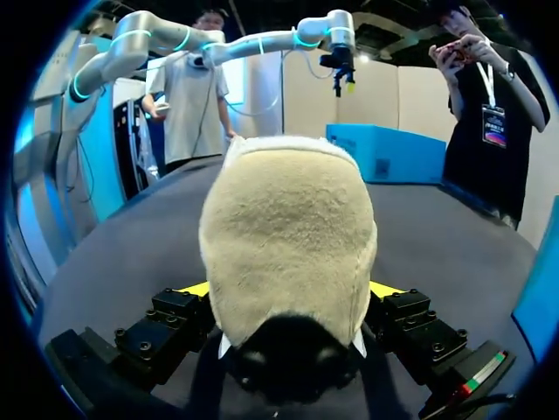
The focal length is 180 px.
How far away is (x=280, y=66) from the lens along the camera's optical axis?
1.39 metres

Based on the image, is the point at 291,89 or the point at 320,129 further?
the point at 320,129

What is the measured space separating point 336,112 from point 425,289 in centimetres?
218.0

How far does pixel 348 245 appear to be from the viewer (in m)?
0.05

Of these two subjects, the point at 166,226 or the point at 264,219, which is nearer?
the point at 264,219

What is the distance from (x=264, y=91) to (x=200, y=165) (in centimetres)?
137.4

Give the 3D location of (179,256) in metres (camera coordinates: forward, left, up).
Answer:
(0.182, 0.131, -0.049)

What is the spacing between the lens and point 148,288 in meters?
0.13

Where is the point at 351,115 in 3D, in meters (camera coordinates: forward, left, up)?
(1.873, -0.709, 1.173)

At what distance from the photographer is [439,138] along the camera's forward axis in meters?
1.38

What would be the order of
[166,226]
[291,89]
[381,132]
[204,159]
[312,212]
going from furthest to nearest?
[291,89] → [204,159] → [381,132] → [166,226] → [312,212]

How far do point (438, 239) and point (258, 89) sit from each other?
1.97 meters

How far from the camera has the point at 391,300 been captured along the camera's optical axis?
0.219 feet

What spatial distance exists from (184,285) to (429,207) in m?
0.41

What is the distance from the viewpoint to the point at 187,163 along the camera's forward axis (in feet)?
2.75

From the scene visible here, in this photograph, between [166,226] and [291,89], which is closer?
[166,226]

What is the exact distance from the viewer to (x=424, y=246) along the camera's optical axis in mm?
190

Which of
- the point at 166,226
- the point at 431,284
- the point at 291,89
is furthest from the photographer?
the point at 291,89

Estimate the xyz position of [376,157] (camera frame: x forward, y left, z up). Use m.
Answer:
(0.390, -0.202, 0.136)

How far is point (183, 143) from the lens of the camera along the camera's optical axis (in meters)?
0.80

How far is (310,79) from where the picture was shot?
154.6 cm

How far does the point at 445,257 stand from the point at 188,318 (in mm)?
257

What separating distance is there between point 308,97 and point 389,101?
1060 mm
